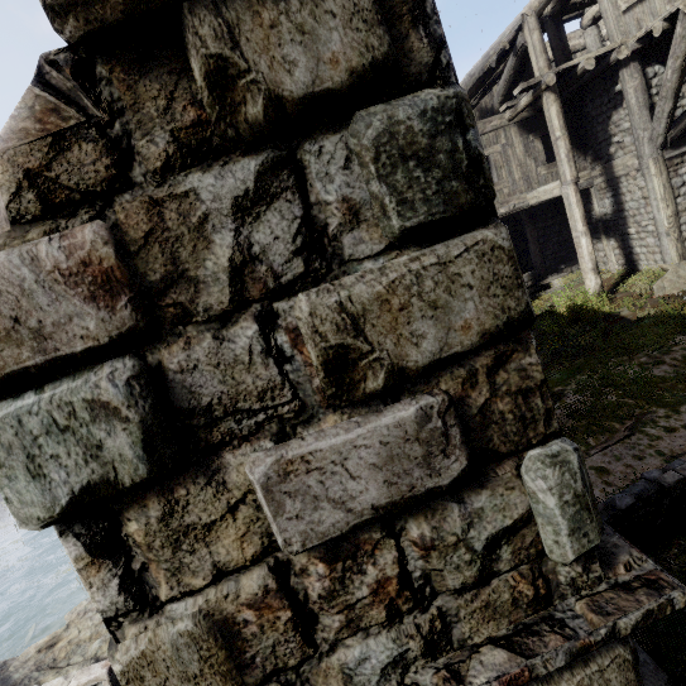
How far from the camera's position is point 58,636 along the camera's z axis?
1001 cm

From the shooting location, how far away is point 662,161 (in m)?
10.4

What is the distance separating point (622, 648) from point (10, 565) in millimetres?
26794

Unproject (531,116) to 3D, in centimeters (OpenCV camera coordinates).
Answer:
(623, -747, 1279)

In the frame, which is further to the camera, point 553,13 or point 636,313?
point 553,13

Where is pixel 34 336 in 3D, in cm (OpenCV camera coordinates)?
(-130, -3, 178)

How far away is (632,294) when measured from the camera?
10.8 meters

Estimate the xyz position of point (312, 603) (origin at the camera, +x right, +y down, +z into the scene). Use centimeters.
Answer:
(-15, 134, 214)

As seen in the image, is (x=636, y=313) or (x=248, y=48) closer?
(x=248, y=48)

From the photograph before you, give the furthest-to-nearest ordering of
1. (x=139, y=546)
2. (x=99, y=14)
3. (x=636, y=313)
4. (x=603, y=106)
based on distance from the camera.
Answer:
1. (x=603, y=106)
2. (x=636, y=313)
3. (x=139, y=546)
4. (x=99, y=14)

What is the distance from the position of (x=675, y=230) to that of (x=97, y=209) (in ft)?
45.4

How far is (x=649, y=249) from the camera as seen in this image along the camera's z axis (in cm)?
1168

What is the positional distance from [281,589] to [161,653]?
63 centimetres

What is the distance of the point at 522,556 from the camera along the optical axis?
223cm

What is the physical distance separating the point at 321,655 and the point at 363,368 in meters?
1.55

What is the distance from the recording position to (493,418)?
209 cm

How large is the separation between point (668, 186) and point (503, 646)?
13.0m

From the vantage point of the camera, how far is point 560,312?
39.6 feet

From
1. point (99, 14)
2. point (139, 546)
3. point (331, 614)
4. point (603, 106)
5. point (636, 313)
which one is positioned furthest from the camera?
point (603, 106)

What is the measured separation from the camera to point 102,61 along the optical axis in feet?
5.54

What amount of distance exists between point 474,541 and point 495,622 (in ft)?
1.68

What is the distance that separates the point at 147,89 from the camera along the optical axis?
1720 millimetres

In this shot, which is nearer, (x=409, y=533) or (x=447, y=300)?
(x=447, y=300)
